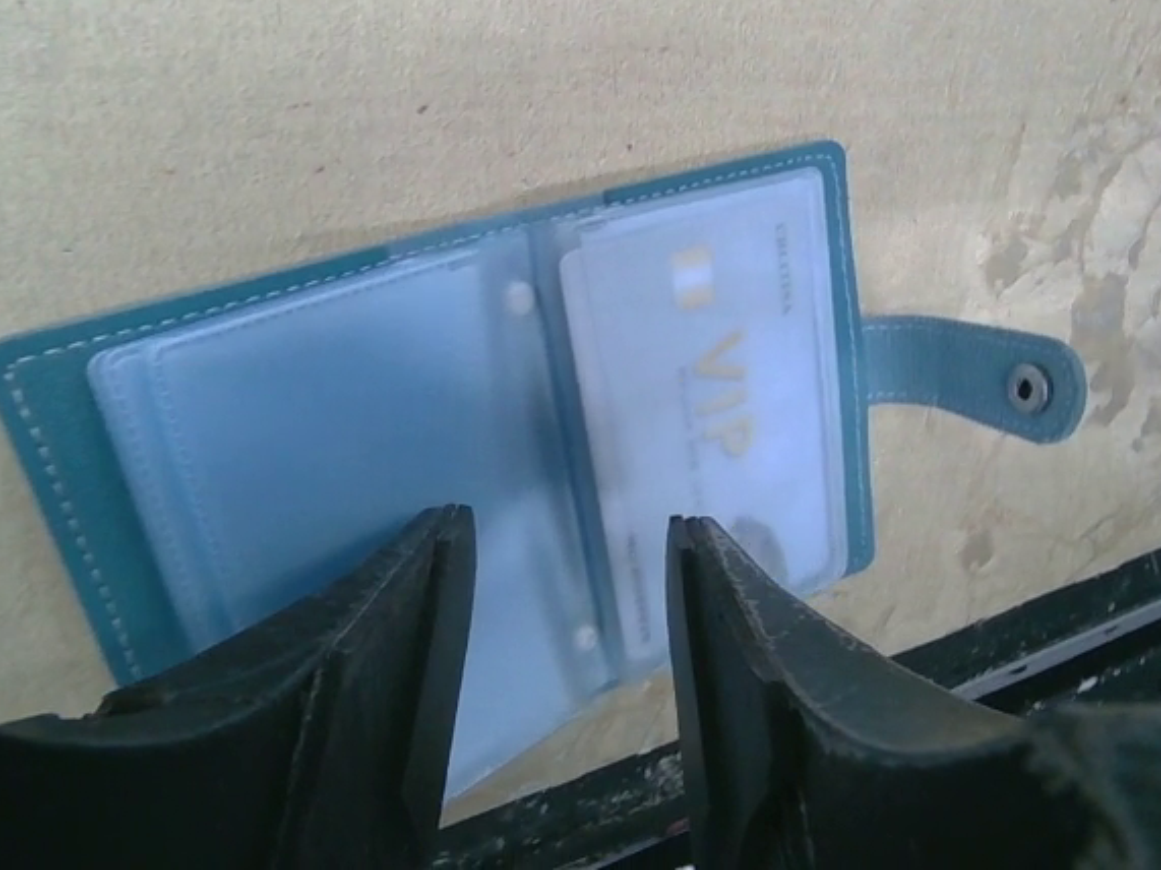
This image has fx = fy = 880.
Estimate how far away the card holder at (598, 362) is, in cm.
15.1
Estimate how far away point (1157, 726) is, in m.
0.03
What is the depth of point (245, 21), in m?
0.13
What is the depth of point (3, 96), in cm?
11.9
